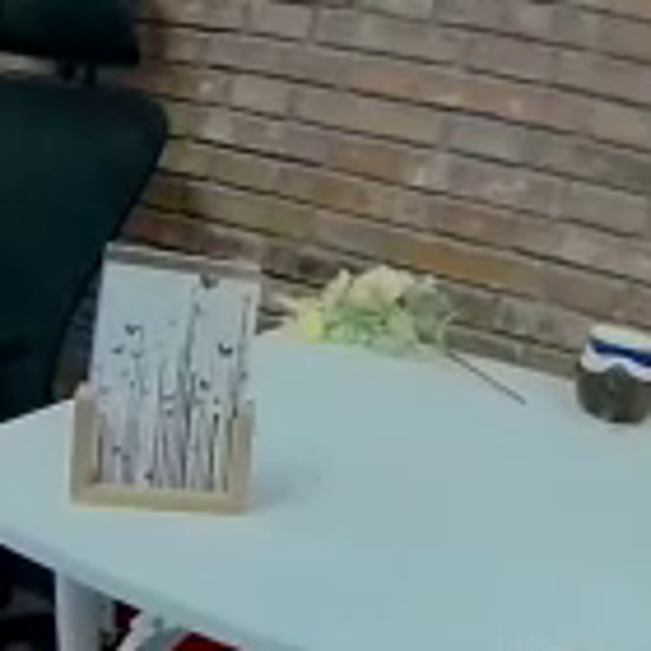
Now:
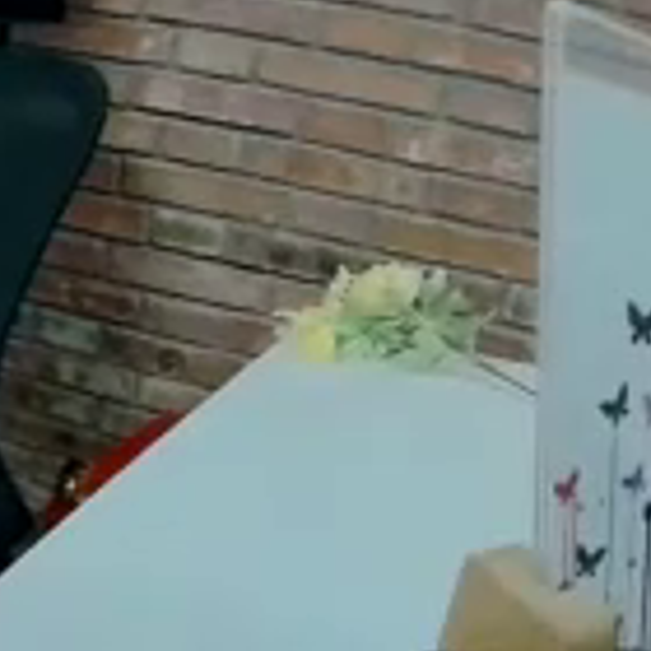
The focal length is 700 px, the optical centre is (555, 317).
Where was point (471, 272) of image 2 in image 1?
[464, 283]
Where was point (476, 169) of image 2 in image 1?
[472, 193]
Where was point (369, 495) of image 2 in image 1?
[299, 422]
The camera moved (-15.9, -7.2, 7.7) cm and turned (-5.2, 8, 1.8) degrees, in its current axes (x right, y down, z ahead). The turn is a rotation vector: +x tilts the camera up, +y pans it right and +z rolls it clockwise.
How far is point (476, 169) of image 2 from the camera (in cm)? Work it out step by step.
Match in image 1: (472, 193)
Lens distortion: small
Without the rotation = (472, 193) rotated by (5.2, -8, -1.8) degrees = (363, 126)
Shift in x = 363 - 476 = -113 px
Pixels from centre = 363 - 555 = -192 px
Depth = (focal length × move right - pixels from centre × move ahead) / shift = (700 × (-15.9) - (-192) × 7.7) / (-113) = (-11130 - (-1478.4)) / (-113) = -9651.6 / (-113) = 85.4 cm
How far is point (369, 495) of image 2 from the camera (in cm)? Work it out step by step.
Match in image 1: (299, 422)
Lens distortion: too large to triangulate
Estimated depth ≈ 44.3 cm
